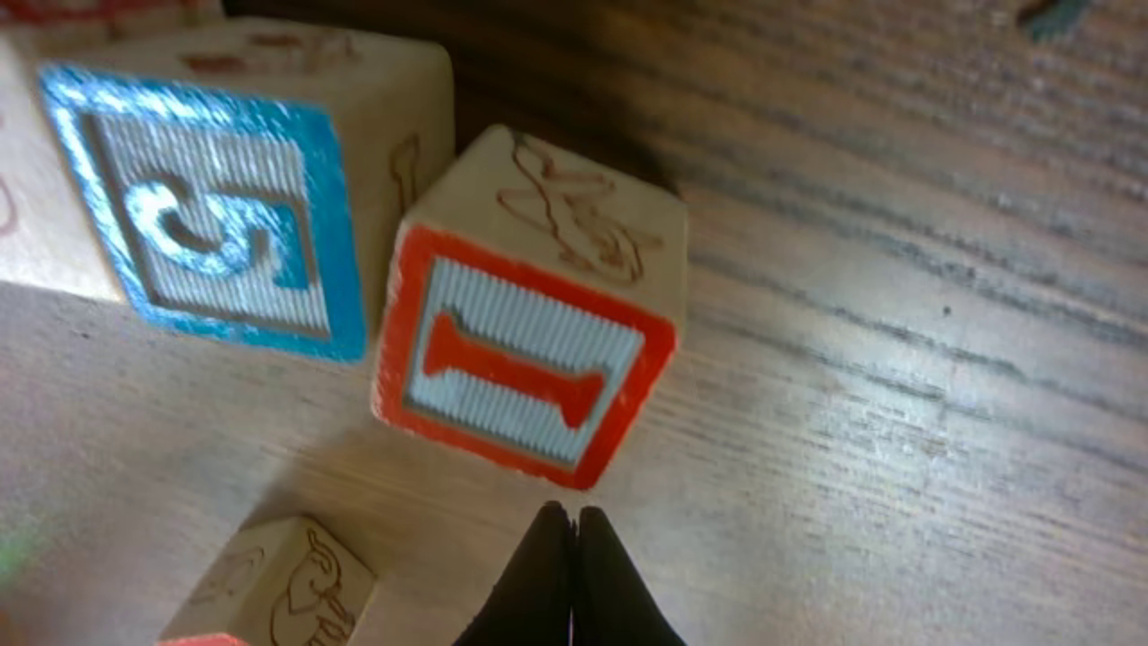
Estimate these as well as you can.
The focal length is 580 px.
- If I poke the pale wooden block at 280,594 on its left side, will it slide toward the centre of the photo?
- Yes.
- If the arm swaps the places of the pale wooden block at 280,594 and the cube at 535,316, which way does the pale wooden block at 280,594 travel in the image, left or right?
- Right.
